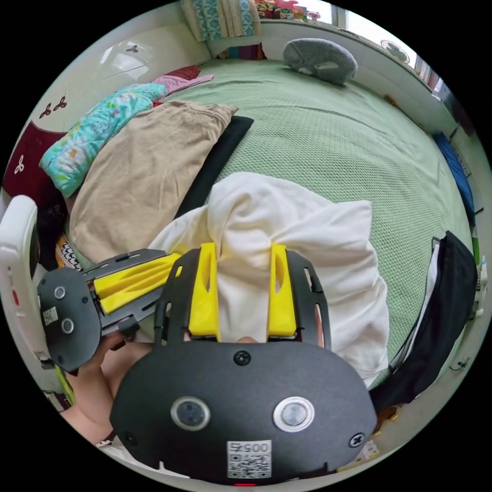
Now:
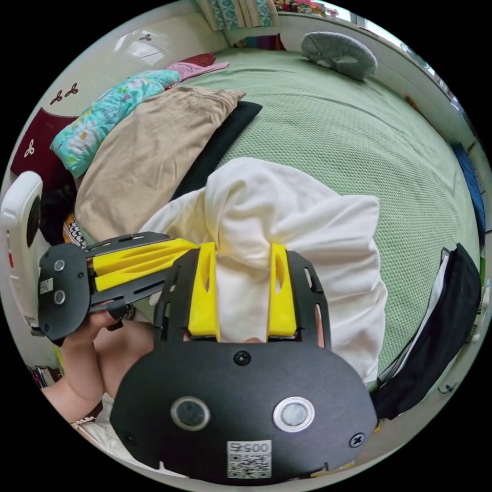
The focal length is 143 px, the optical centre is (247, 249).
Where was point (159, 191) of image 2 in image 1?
[162, 211]
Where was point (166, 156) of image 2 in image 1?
[165, 174]
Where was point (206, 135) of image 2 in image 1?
[204, 152]
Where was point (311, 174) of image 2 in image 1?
[306, 185]
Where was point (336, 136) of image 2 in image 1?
[324, 145]
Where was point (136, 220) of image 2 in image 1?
[139, 241]
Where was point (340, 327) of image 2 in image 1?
[348, 323]
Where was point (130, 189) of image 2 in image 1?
[130, 210]
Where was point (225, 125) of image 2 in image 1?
[220, 141]
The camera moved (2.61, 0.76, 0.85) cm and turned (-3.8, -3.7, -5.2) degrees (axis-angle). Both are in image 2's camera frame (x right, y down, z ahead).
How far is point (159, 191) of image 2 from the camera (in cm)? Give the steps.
Match in image 1: (162, 211)
Lens distortion: too large to triangulate
Depth ≈ 19.8 cm
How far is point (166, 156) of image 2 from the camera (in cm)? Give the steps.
Match in image 1: (165, 174)
Lens distortion: too large to triangulate
Depth ≈ 19.6 cm
